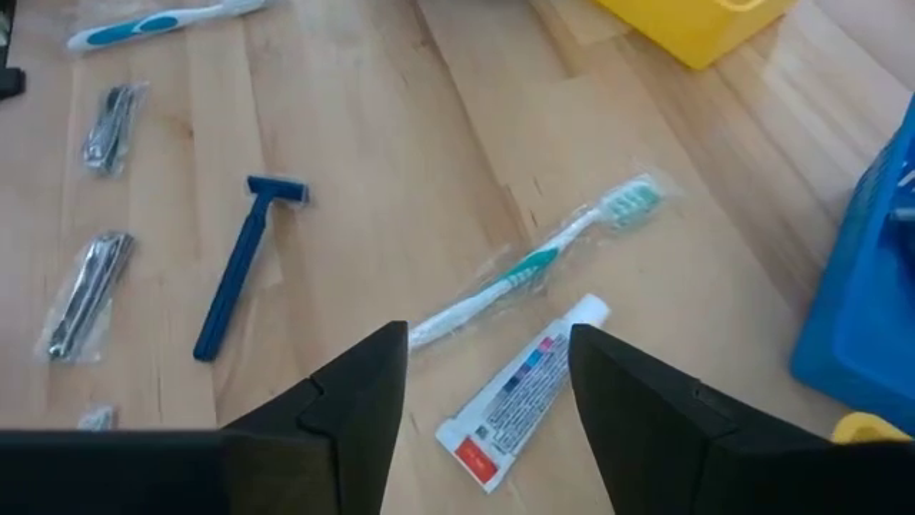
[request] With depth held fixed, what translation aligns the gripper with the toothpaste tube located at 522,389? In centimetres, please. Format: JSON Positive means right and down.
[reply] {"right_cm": 2.1, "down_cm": 7.5}
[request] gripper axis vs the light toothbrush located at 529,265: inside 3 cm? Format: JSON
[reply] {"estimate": false}
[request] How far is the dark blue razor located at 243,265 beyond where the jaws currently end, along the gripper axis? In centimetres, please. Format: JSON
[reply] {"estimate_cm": 14.9}
